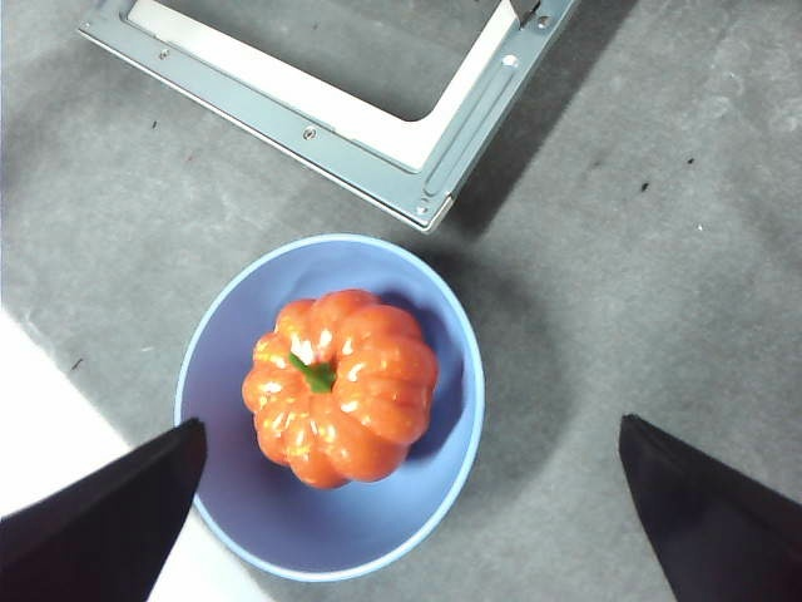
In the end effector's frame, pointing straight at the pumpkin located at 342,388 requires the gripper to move down.
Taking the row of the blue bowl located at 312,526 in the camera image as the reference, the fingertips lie above it.
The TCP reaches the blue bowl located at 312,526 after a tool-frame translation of 4 centimeters left, 11 centimeters down and 9 centimeters forward.
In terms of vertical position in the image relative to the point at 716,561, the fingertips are further up.
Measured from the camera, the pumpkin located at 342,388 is 22 centimeters away.
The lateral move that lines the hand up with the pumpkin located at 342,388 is 3 centimeters left.
